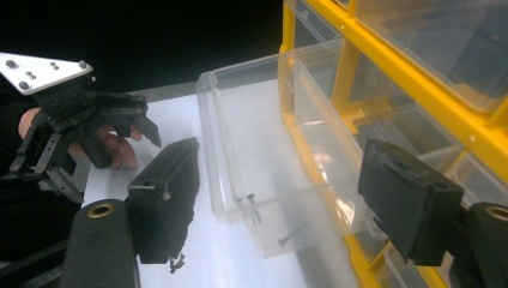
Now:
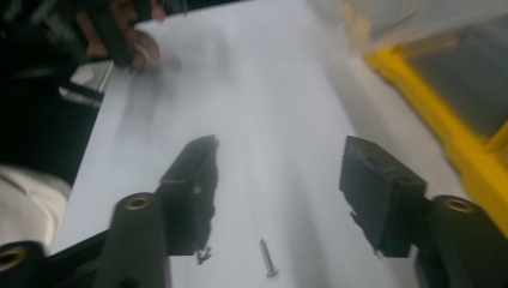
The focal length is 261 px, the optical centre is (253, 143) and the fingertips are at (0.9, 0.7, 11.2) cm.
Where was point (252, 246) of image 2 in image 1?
out of view
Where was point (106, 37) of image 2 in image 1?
[90, 151]
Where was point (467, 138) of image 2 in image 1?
[360, 257]
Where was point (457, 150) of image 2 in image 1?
[354, 265]
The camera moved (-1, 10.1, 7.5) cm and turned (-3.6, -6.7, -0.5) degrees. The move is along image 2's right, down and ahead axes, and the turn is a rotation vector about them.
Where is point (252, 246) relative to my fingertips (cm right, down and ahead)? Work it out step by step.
Same point in image 1: out of view, so can't triangulate
Depth by eye ≈ 17.8 cm
Right of the camera = (x - centre x) * depth / focal length = (252 - 253) * 17.8 / 261 = -0.1 cm
Down from the camera = (y - centre y) * depth / focal length = (246 - 143) * 17.8 / 261 = 7.0 cm
From the fingertips = (right, down, depth) - fingertips = (-0.1, 7.0, 17.8) - (0.9, 0.7, 11.2) = (-1.0, 6.3, 6.6) cm
Between the fingers? no
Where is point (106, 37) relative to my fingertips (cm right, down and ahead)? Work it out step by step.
Same point in image 1: (90, 151)
Lens distortion: small
With the camera's turn undone = (90, 151) rotated by (3.6, 6.7, 0.5) degrees = (130, 133)
Parallax in y = 133 - 37 = 96 px
Pixels from centre = 133 - 143 = -10 px
Depth = (focal length * move down - pixels from centre * move ahead) / parallax = (261 * 10.1 - (-10) * 7.5) / 96 = (2636.1 - (-75)) / 96 = 2711.1 / 96 = 28.2 cm
Right of the camera ≈ -16.0 cm
Down from the camera ≈ -11.6 cm
From the fingertips = (right, down, depth) - fingertips = (-16.0, -11.6, 28.2) - (0.9, 0.7, 11.2) = (-16.9, -12.3, 17.0) cm
Between the fingers? no
